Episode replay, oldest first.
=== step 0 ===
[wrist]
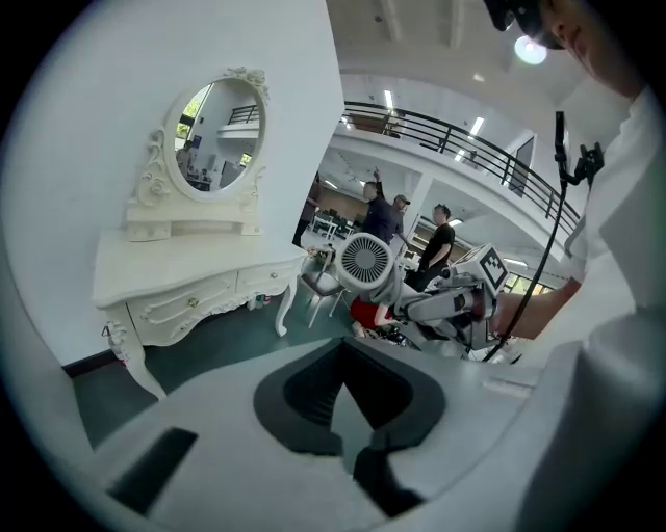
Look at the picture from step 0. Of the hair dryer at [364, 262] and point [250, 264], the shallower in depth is the hair dryer at [364, 262].
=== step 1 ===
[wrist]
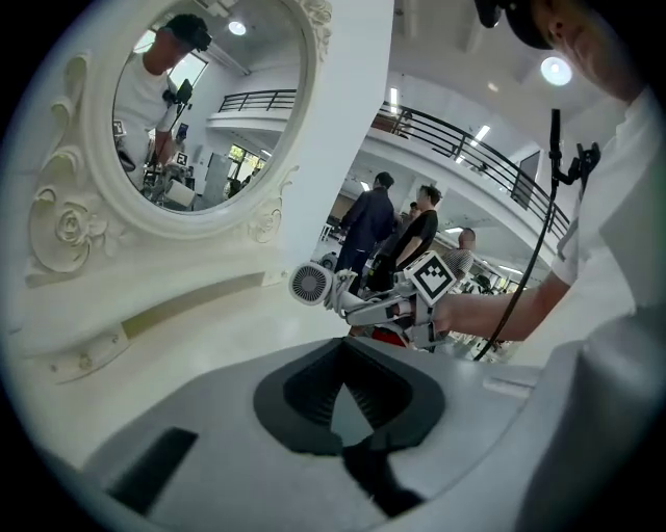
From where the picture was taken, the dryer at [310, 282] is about 26.9 centimeters away.
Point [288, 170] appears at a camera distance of 47.6 centimeters.
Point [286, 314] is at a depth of 45.2 centimeters.
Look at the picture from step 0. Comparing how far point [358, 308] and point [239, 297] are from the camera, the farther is point [358, 308].
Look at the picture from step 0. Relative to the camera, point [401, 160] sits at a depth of 255.7 centimeters.
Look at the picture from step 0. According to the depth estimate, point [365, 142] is 273.6 centimeters from the camera.
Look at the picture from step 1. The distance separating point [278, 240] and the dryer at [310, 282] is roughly 45.7 centimeters.
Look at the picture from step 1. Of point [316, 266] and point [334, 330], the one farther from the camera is point [334, 330].
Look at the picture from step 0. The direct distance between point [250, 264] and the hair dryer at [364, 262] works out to 57.2 centimeters.
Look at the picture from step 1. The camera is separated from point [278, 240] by 65.3 centimeters.
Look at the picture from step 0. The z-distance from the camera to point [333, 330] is 154.0 centimeters.
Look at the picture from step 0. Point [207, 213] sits 65.9 centimeters from the camera.
